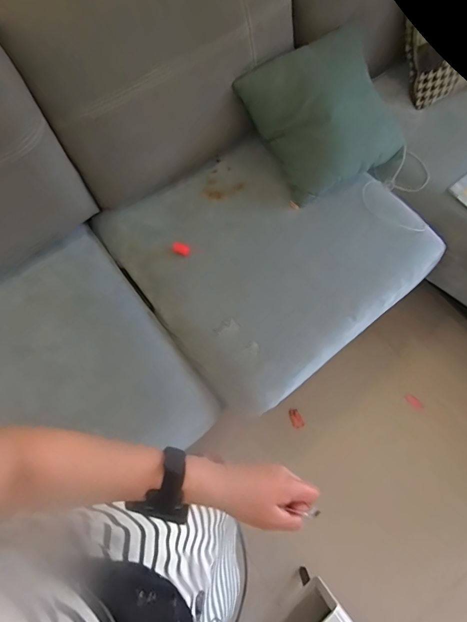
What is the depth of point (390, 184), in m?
1.110
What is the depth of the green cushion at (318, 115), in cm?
107.4
